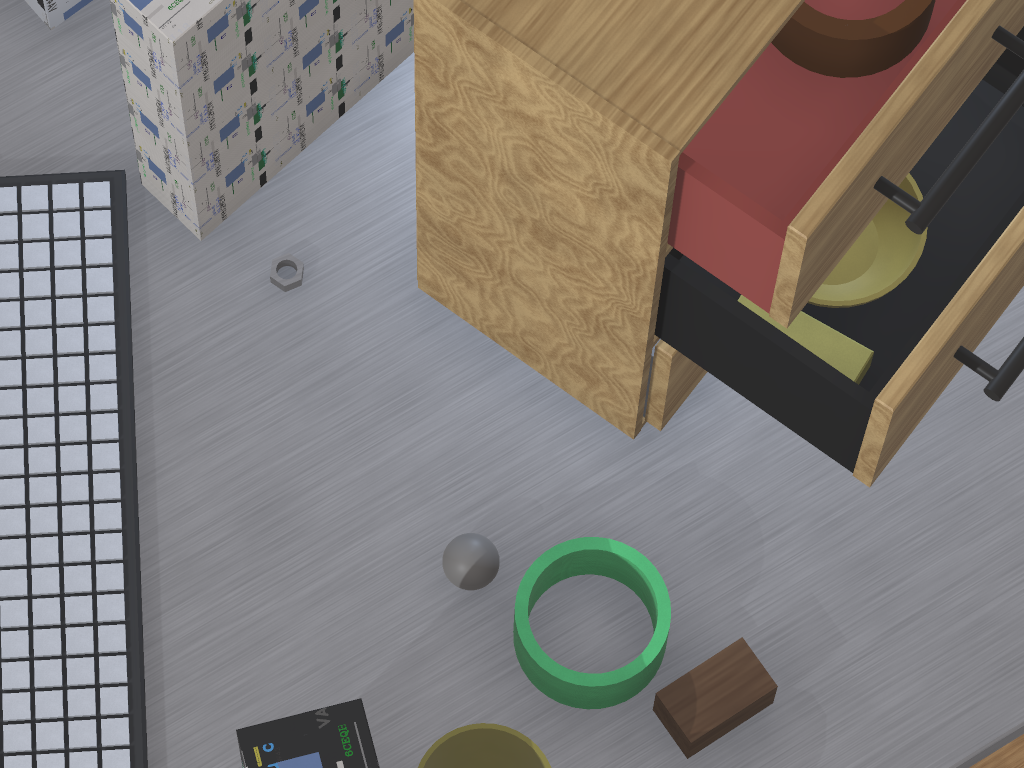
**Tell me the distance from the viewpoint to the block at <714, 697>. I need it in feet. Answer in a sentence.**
The depth is 7.6 ft.

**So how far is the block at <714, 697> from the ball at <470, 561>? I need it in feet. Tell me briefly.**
0.5 ft or so.

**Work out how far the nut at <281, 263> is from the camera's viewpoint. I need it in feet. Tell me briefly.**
8.0 ft or so.

